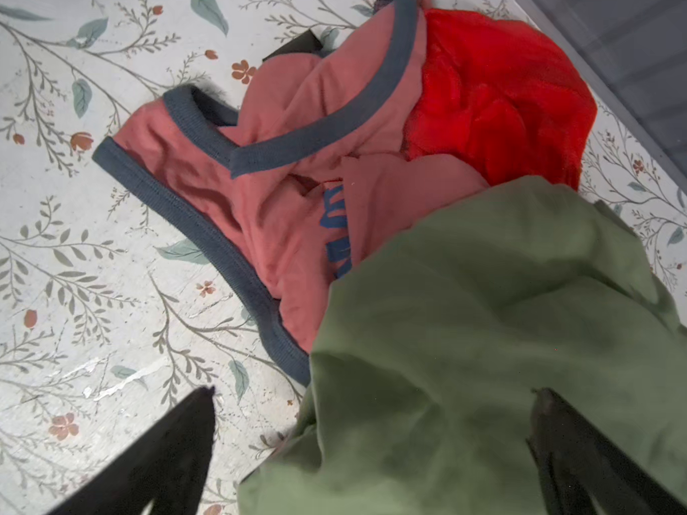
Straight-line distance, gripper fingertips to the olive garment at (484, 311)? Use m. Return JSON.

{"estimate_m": 0.086}

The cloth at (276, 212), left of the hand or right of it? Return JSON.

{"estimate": "left"}

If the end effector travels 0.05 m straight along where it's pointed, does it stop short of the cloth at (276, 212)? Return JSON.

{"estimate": true}

